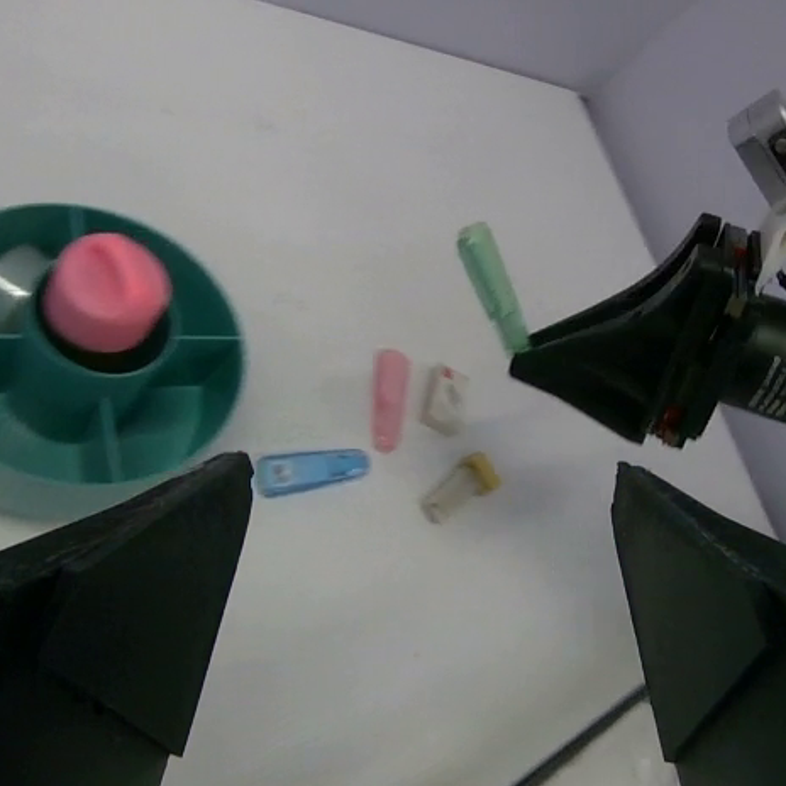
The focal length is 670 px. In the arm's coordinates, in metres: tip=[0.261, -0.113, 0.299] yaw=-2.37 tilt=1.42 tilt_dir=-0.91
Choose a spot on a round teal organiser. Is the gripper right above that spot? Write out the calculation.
Round teal organiser: at (41, 436)
Where the gripper would land: (128, 638)
Offset right in the image ≈ -0.070 m
Offset up in the image ≈ 0.089 m
Image right, in the arm's axes = (cos(yaw), sin(yaw)) = (cos(-2.37), sin(-2.37)) = (-0.717, -0.697)
Image up, in the arm's axes = (-sin(yaw), cos(yaw)) = (0.697, -0.717)
Move = offset right × image right + offset up × image up = -0.070 × (-0.717, -0.697) + 0.089 × (0.697, -0.717) = (0.112, -0.015) m
New position = tip + move = (0.261, -0.113) + (0.112, -0.015) = (0.373, -0.128) m
Length of the move = √(0.112² + (-0.015)²) = 0.113 m
Lined up (within 0.02 m)? 0.113 ≥ 0.02, so no
